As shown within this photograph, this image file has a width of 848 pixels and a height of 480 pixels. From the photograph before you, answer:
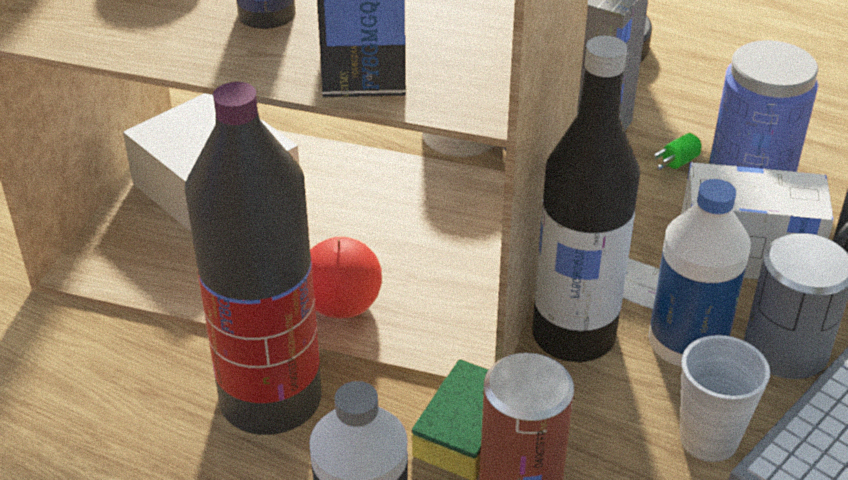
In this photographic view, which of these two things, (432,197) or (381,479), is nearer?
(381,479)

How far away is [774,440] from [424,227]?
15.58 inches

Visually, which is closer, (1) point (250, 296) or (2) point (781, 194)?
(1) point (250, 296)

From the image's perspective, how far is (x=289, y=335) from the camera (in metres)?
0.97

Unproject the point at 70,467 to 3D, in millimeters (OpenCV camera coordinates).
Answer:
(-286, 184, 1008)

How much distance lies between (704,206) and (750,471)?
213 mm

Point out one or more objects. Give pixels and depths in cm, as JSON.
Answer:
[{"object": "bottle", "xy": [587, 218], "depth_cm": 98.8}]

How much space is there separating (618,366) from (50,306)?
0.52 meters

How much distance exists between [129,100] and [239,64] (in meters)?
0.34

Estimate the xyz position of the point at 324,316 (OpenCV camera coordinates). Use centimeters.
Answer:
(-9.0, 6.9, 112.9)

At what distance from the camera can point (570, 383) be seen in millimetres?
915

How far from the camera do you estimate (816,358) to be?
1062 mm

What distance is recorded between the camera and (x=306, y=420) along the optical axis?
1044 mm

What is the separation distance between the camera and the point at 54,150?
114.3 centimetres

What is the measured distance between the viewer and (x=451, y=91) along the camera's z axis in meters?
0.94

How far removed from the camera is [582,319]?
1061 mm

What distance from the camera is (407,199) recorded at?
1.25 metres

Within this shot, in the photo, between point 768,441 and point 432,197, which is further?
point 432,197
